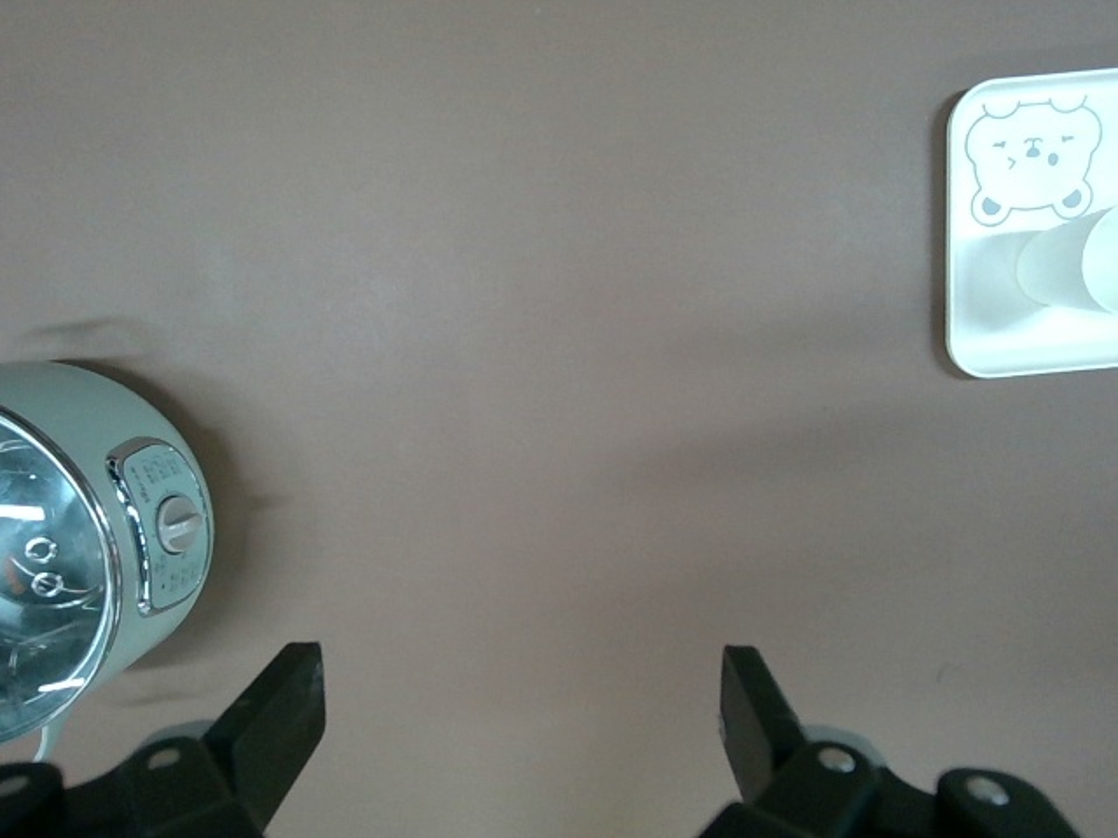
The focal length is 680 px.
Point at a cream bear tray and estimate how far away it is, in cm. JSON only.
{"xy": [1031, 140], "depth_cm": 51.0}
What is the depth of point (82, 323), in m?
0.530
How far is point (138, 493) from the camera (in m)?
0.447
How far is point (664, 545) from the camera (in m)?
0.561
